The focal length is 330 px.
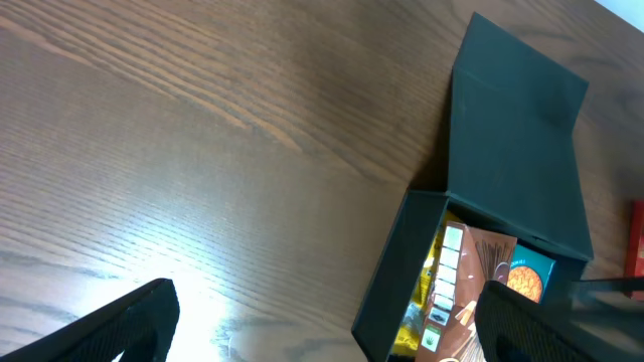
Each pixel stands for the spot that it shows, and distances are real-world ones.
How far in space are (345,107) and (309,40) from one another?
3.26 inches

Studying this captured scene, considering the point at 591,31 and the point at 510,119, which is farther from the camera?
the point at 591,31

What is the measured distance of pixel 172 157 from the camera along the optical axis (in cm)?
33.3

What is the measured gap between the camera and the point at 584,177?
1.487 feet

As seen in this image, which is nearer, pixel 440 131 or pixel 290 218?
pixel 290 218

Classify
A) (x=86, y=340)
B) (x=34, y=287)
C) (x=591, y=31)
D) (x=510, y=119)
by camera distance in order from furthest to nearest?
1. (x=591, y=31)
2. (x=510, y=119)
3. (x=34, y=287)
4. (x=86, y=340)

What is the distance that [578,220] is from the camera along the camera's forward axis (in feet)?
1.157

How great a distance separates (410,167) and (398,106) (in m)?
0.074

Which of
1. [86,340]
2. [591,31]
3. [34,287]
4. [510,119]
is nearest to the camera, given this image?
[86,340]

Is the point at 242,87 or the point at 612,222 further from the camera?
the point at 612,222

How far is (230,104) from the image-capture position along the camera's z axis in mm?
344

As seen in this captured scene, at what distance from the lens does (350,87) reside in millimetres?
373

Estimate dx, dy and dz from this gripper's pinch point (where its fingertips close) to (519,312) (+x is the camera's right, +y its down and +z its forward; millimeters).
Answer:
(46, -4, -21)

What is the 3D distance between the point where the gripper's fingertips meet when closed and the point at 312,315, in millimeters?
300

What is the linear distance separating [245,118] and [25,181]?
21.2 cm

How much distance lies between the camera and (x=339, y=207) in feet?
1.228

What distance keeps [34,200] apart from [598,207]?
682 mm

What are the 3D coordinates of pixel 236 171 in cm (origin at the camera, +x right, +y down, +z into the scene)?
(-9.3, -1.1, 34.7)

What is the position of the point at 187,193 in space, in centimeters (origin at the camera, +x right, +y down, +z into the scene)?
(-14.1, 1.2, 33.7)

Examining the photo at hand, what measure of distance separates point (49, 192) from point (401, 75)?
388 mm

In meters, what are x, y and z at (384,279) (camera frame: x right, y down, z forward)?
(0.067, 0.107, 0.361)

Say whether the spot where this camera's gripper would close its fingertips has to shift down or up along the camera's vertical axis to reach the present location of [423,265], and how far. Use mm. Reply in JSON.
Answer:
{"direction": "down", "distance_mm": 46}

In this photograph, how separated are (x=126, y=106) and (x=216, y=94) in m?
0.088

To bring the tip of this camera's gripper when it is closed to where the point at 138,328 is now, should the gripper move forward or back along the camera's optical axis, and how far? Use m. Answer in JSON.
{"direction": "back", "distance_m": 0.018}

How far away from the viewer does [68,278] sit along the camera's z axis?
314 millimetres

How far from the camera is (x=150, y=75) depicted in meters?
0.326

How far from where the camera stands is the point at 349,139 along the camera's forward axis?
1.230 ft
